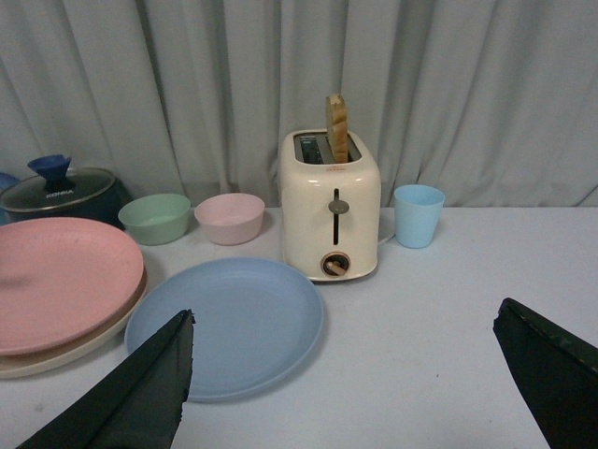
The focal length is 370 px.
pixel (552, 328)-pixel (510, 108) closer to camera: Pixel (552, 328).
Distance (pixel (74, 99), pixel (49, 89)): 48 mm.
pixel (362, 169) camera distance: 459 mm.
depth of pixel (49, 89): 604 mm.
pixel (30, 315) observed depth: 467 mm.
pixel (510, 108) to pixel (552, 328) straight line: 621 mm.
